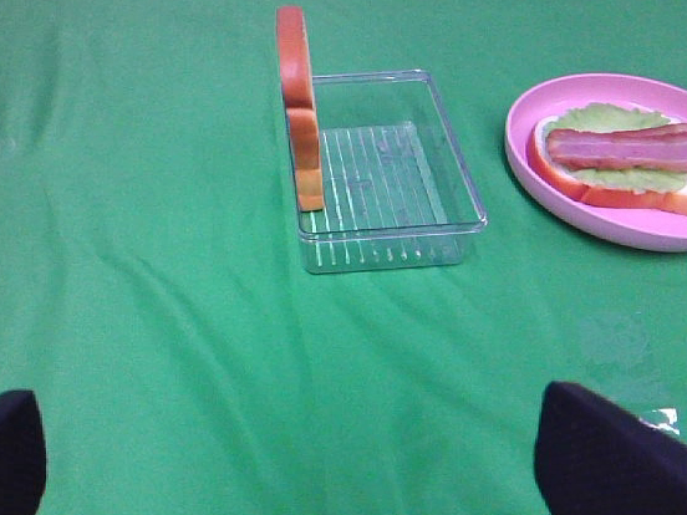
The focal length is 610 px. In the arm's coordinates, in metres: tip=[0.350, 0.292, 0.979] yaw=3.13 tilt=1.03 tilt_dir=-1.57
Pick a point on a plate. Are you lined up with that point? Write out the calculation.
Plate: at (645, 229)
Where the gripper would land, going straight down: below the picture
Gap right in the picture ~ 0.257 m
Gap up in the picture ~ 0.245 m
Picture right, in the arm's axes = (cos(yaw), sin(yaw)) = (cos(3.13), sin(3.13)) = (-1.000, 0.012)
Picture up, in the arm's axes = (-sin(yaw), cos(yaw)) = (-0.012, -1.000)
Move = gap right * picture right + gap up * picture up = 0.257 * (-1.000, 0.012) + 0.245 * (-0.012, -1.000) = (-0.260, -0.242) m
New position = tip + move = (0.350, 0.292) + (-0.260, -0.242) = (0.090, 0.050) m
Distance to move = sqrt((-0.260)**2 + (-0.242)**2) = 0.355 m
Lined up (within 0.02 m)? 0.355 >= 0.02, so no
